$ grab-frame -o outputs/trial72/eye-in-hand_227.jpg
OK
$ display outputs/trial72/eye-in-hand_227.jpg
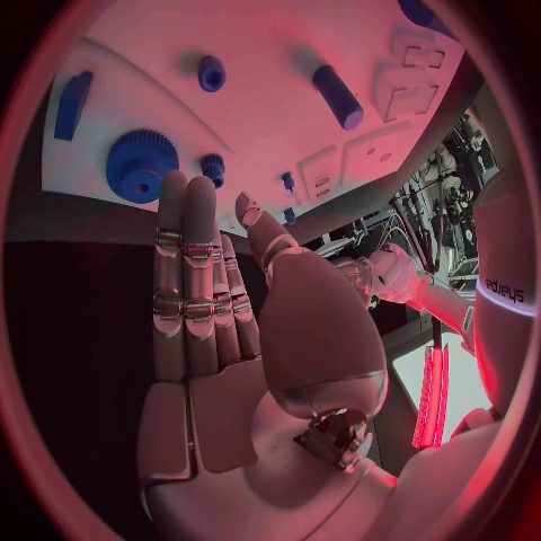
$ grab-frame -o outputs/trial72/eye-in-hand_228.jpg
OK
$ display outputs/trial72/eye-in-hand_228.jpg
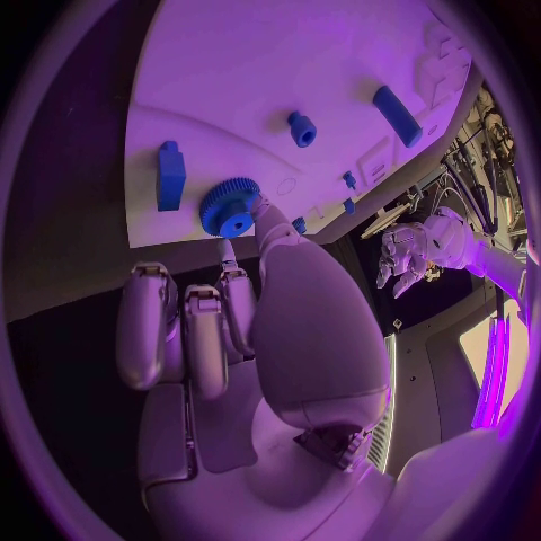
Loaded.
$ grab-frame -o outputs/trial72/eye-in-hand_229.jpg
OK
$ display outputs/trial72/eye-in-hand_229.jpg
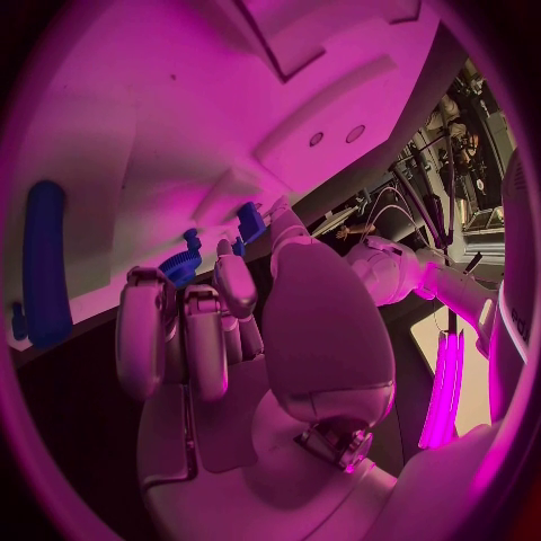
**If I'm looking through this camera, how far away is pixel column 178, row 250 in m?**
0.152m

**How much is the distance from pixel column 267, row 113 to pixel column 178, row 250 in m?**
0.140m

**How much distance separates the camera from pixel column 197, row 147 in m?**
0.064m

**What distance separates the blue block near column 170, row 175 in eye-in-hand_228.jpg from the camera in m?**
0.057m

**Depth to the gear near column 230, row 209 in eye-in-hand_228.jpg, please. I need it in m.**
0.118m

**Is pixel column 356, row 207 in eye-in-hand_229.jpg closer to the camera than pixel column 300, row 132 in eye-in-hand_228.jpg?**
no

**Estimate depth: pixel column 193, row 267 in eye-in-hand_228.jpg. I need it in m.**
0.237m

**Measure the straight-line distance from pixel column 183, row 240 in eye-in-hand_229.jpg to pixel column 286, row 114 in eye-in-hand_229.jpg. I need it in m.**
0.129m

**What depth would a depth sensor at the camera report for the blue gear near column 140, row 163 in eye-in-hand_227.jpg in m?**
0.073m

